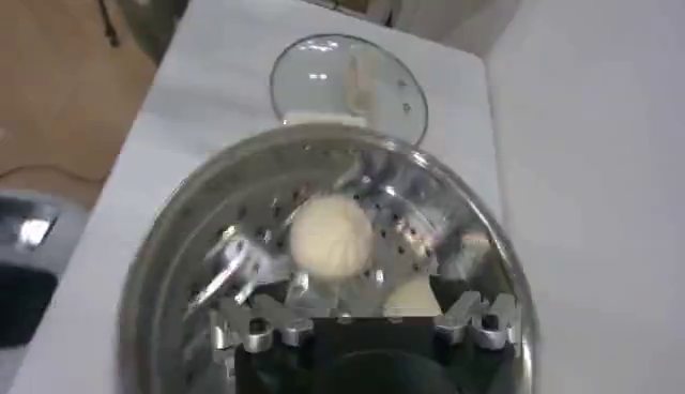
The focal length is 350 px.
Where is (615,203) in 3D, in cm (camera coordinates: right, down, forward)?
(30.2, 0.2, 38.4)

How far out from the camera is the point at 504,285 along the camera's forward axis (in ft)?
0.93

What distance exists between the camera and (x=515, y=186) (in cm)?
57.5

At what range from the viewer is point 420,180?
0.32 meters

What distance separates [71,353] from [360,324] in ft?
1.27

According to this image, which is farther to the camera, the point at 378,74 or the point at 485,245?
the point at 378,74

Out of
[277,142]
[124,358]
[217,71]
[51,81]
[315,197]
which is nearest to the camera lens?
[124,358]

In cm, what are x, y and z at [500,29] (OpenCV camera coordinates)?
(31.1, -34.5, 69.3)

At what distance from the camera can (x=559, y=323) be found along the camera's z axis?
44.2 centimetres

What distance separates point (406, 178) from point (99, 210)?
383 millimetres

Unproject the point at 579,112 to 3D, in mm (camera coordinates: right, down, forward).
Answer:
(310, -117, 456)

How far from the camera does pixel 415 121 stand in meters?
0.61

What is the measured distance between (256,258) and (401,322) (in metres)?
0.20

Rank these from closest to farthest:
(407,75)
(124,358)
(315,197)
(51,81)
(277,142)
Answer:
1. (124,358)
2. (277,142)
3. (315,197)
4. (407,75)
5. (51,81)

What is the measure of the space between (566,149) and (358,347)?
1.555 ft

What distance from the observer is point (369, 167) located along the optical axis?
0.34 meters

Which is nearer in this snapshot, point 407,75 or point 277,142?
point 277,142

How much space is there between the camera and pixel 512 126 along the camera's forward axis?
1.989ft

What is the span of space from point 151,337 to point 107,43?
1.59 m

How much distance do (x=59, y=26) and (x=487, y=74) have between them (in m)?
1.63

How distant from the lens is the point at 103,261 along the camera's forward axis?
16.11 inches

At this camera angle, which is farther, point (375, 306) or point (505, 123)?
point (505, 123)

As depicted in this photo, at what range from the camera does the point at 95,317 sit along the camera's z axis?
0.38 meters
